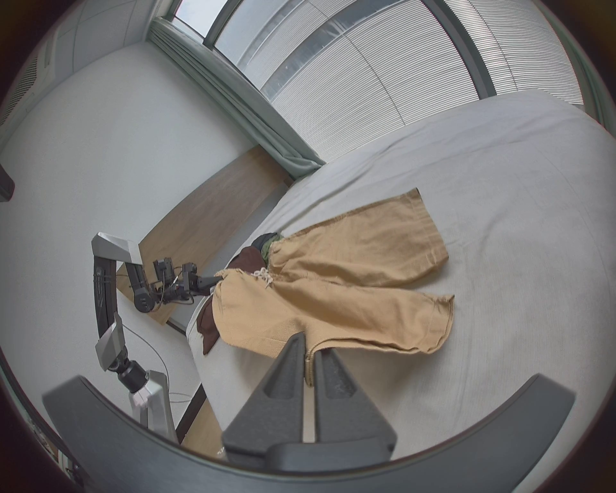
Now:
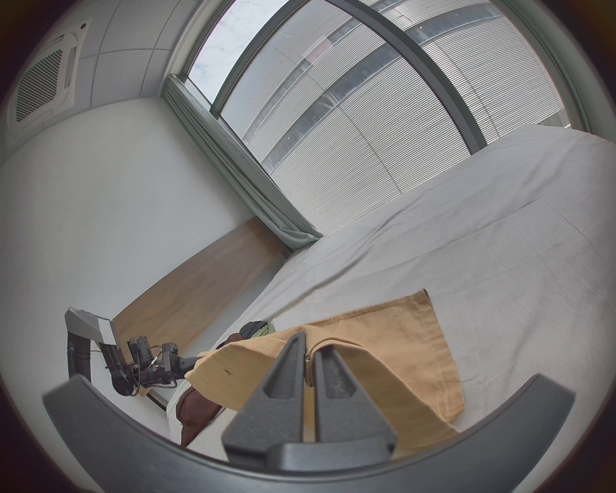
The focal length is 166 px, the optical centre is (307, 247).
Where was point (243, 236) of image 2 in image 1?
[246, 164]
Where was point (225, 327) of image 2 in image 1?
[237, 246]
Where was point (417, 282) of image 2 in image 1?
[411, 185]
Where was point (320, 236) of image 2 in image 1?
[323, 163]
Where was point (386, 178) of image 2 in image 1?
[392, 109]
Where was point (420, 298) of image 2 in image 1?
[413, 194]
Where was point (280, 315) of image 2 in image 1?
[289, 226]
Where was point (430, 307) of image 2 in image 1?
[420, 200]
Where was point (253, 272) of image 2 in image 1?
[258, 199]
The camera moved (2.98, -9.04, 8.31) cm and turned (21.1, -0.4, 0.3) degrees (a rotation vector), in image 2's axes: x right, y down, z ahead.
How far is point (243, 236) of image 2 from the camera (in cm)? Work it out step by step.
Same point in image 1: (246, 164)
Lens distortion: too large to triangulate
Depth by eye ≈ 126.0 cm
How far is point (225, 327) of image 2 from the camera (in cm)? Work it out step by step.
Same point in image 1: (237, 246)
Lens distortion: too large to triangulate
Depth by eye ≈ 89.8 cm
